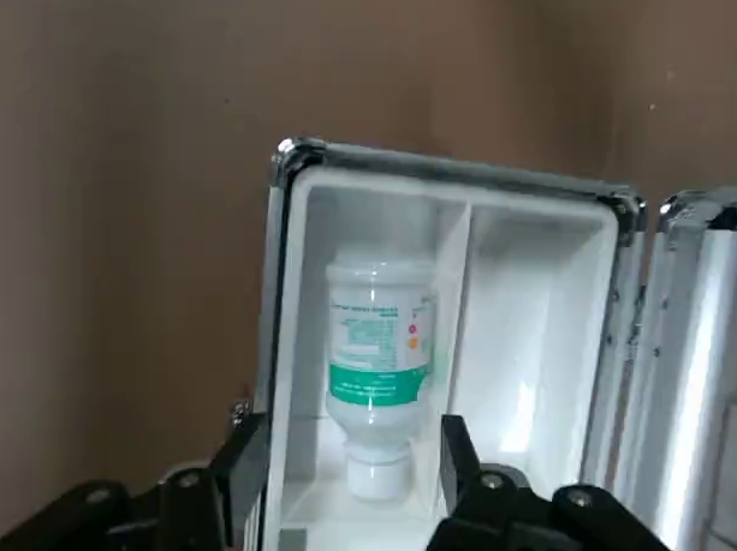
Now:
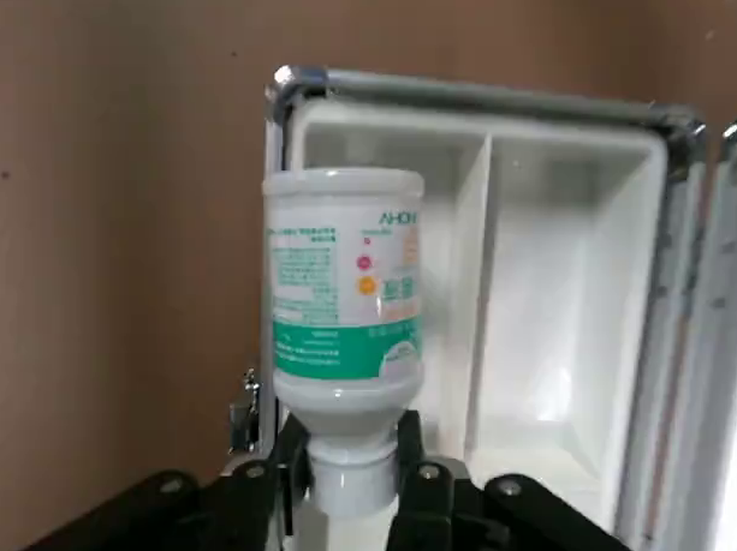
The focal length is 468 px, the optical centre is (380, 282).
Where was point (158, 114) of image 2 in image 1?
[154, 154]
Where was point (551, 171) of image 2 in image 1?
[518, 229]
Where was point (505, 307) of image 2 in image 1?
[476, 349]
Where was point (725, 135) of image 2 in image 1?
[662, 211]
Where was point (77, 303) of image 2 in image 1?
[63, 331]
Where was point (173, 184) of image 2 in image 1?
[166, 220]
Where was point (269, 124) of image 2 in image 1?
[272, 186]
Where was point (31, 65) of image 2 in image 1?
[33, 103]
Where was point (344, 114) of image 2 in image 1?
[341, 180]
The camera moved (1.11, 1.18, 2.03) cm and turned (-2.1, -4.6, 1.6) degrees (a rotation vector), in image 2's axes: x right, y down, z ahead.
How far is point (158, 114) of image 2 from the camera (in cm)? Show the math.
Same point in image 1: (154, 154)
Lens distortion: small
Corrected for the turn = (154, 154) rotated by (2.1, 4.6, -1.6) degrees = (193, 146)
Parallax in x = 193 - 158 = 35 px
Pixels from centre = 193 - 380 = -187 px
Depth = (focal length × move right - pixels from centre × move ahead) / parallax = (468 × 1.11 - (-187) × 2.03) / 35 = (519.48 - (-379.61)) / 35 = 899.09 / 35 = 25.7 cm
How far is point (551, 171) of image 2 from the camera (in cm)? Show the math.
Same point in image 1: (518, 229)
Lens distortion: small
Corrected for the turn = (518, 229) rotated by (2.1, 4.6, -1.6) degrees = (559, 205)
Parallax in y = 205 - 171 = 34 px
Pixels from centre = 205 - 282 = -77 px
Depth = (focal length × move down - pixels from centre × move ahead) / parallax = (468 × 1.18 - (-77) × 2.03) / 34 = (552.24 - (-156.31)) / 34 = 708.55 / 34 = 20.8 cm
